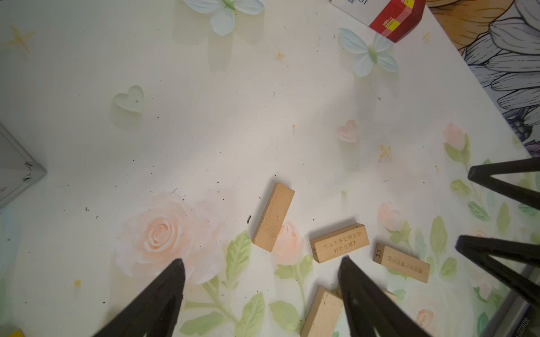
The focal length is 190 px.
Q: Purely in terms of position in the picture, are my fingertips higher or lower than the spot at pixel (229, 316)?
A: higher
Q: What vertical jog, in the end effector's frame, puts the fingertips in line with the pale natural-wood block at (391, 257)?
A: down by 13.4 cm
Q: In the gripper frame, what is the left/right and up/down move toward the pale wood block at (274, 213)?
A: right by 1.3 cm, then down by 7.2 cm
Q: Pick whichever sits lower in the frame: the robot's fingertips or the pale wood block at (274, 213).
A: the robot's fingertips
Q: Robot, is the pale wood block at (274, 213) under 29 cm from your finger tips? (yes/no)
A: yes
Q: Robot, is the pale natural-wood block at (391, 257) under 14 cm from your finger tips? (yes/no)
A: no
